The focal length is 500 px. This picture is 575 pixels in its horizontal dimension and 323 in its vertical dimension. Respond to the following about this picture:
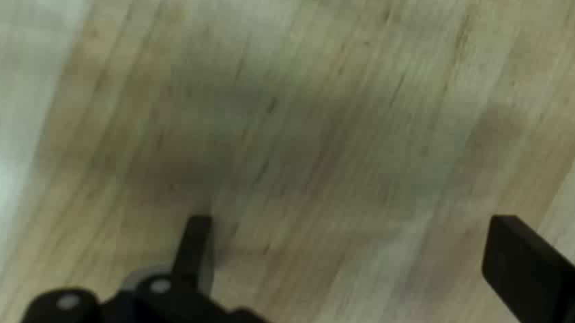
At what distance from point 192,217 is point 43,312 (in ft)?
0.180

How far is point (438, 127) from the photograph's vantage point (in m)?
0.179

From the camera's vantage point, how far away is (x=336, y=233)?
0.176 m

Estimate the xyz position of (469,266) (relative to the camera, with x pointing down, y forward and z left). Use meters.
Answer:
(0.042, 0.201, -0.072)

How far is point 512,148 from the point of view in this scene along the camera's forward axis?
194 millimetres

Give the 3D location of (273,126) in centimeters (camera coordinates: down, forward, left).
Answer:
(-1.1, 15.7, 0.5)

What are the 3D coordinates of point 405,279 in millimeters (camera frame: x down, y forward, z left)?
(45, 192, -45)

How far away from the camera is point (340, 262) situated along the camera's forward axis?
7.06 inches

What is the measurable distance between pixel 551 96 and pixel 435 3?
0.208 ft

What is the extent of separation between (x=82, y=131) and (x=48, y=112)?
1.0cm

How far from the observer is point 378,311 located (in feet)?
0.626

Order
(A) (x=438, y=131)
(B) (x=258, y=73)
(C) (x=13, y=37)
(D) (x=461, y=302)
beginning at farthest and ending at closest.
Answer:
1. (D) (x=461, y=302)
2. (A) (x=438, y=131)
3. (B) (x=258, y=73)
4. (C) (x=13, y=37)

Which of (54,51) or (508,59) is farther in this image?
(508,59)

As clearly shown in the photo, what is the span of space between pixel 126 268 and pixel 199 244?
0.035 metres

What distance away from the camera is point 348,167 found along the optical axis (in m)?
0.171

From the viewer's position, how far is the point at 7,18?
0.409ft

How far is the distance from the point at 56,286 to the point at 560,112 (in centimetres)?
18.9

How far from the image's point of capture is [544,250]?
5.38 inches

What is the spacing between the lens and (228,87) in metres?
0.149

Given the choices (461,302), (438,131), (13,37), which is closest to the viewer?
(13,37)

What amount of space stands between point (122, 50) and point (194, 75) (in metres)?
0.021

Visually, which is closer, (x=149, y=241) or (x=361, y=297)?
(x=149, y=241)

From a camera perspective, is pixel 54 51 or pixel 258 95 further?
pixel 258 95
